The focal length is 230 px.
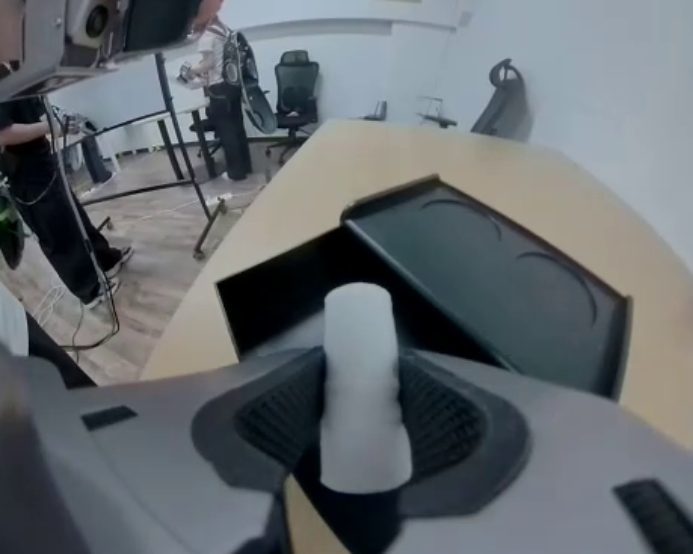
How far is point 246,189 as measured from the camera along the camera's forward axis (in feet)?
6.286

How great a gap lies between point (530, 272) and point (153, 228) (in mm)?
2252

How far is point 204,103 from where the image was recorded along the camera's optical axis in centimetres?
140.6

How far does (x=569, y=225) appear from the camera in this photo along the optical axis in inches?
12.23

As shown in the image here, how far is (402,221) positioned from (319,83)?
2.916 metres

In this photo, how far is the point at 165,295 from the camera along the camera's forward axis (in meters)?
1.166

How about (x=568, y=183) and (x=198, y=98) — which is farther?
(x=198, y=98)

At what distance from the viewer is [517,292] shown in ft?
0.473

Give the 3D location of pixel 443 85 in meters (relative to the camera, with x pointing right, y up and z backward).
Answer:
(1.066, 2.105, -1.837)

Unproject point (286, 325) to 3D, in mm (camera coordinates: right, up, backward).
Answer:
(-55, -45, -207)

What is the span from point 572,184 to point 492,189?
0.347 metres

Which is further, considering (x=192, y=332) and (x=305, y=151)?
(x=305, y=151)

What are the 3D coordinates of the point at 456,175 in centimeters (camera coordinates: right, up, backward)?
(24.1, 21.5, -42.8)

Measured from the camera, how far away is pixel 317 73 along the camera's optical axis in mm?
1904

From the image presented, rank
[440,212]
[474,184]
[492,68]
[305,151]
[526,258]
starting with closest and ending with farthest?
1. [526,258]
2. [440,212]
3. [474,184]
4. [305,151]
5. [492,68]

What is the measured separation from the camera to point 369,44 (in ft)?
5.458

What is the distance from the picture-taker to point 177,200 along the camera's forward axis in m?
1.809

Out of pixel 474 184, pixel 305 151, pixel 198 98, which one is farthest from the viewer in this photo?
pixel 198 98

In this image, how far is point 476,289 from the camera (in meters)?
0.149

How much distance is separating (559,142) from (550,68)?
16.02 inches

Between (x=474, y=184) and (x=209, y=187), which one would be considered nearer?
(x=474, y=184)

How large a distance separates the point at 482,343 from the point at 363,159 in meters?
0.471

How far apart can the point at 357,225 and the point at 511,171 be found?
534 millimetres
